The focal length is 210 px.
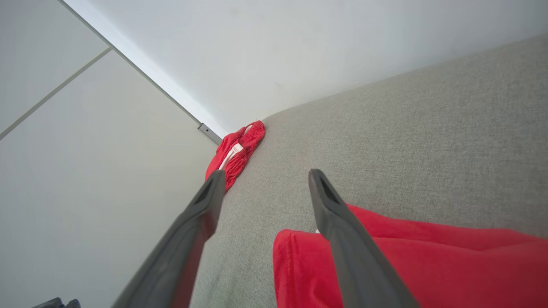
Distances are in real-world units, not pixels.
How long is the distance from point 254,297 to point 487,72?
0.356 m

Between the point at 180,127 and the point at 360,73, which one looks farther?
the point at 180,127

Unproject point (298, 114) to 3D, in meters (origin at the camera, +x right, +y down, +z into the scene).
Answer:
(0.056, -0.085, 0.461)

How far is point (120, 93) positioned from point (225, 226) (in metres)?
0.873

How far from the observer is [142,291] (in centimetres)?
5.3

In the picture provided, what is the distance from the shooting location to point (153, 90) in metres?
0.982

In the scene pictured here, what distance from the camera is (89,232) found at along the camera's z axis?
0.773 metres

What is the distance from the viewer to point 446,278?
0.356ft

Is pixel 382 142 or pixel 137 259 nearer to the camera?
pixel 382 142

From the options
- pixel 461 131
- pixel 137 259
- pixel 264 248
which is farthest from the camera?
pixel 137 259

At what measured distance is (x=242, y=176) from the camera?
1.434 feet

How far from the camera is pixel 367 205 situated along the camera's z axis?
204 millimetres

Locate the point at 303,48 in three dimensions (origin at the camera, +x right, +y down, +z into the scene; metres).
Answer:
(0.077, -0.265, 0.530)

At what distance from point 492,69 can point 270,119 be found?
1.371ft

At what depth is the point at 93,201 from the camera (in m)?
0.792

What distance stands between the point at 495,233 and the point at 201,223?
0.179m

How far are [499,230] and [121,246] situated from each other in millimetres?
1088

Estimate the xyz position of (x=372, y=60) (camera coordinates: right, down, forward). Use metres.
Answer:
(0.223, -0.206, 0.463)

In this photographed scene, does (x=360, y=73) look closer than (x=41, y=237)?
Yes

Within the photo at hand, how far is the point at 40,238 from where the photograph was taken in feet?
2.231

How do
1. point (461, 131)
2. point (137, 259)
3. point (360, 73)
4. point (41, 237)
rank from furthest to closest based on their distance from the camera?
point (137, 259)
point (41, 237)
point (360, 73)
point (461, 131)

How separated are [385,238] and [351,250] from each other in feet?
0.350

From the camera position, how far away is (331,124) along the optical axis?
0.339 m
